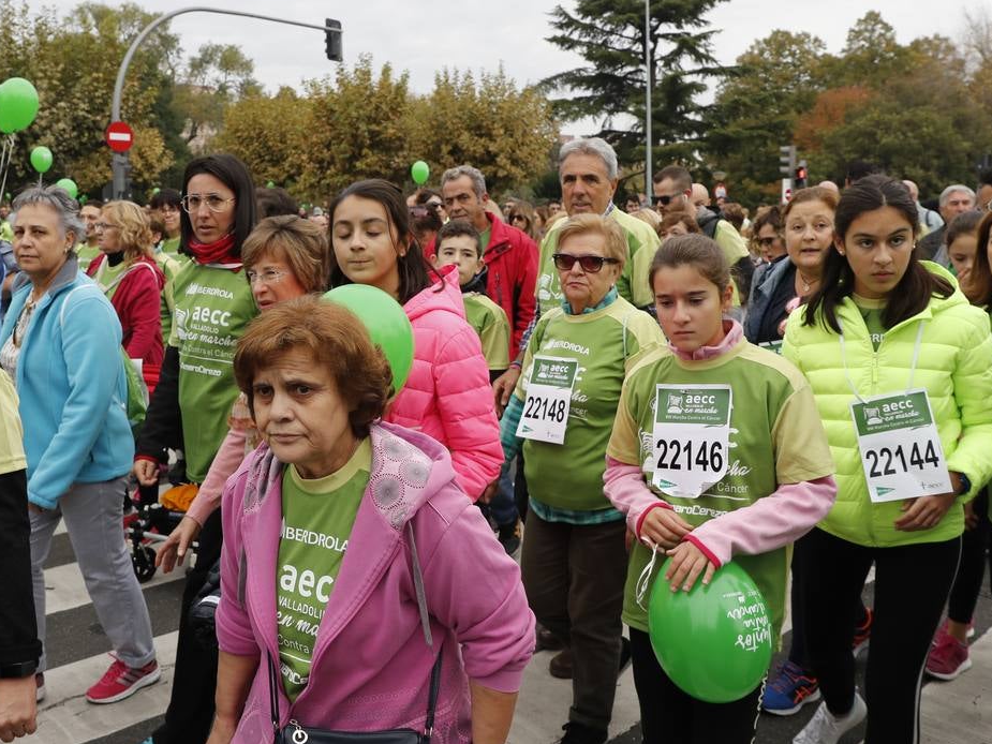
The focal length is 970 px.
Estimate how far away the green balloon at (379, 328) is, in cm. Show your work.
Endpoints: (330, 289), (401, 389)
Physical size ≈ 30.3 cm
Size in pixels = √((401 − 330)² + (389 − 289)²) = 123 px
Depth = focal length × physical size / size in pixels = 970 × 30.3 / 123 = 239.0 cm
